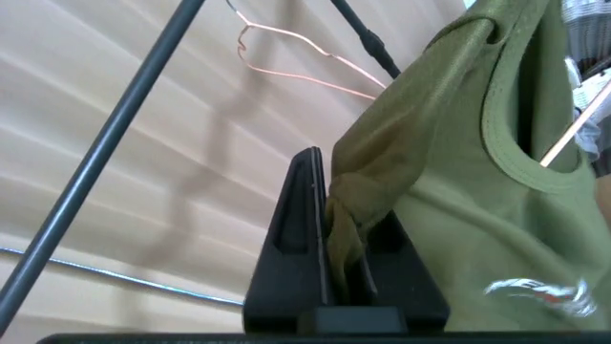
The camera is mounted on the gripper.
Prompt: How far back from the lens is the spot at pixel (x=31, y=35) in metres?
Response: 0.48 m

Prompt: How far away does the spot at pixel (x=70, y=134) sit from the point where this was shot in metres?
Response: 0.52 m

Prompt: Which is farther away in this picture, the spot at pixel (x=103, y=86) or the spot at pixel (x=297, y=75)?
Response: the spot at pixel (x=297, y=75)

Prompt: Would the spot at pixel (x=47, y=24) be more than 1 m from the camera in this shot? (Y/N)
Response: N

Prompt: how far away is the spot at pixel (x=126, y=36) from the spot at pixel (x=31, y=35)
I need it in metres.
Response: 0.13 m

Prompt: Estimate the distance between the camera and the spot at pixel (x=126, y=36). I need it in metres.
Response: 0.56 m

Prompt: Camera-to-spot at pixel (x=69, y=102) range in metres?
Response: 0.53 m

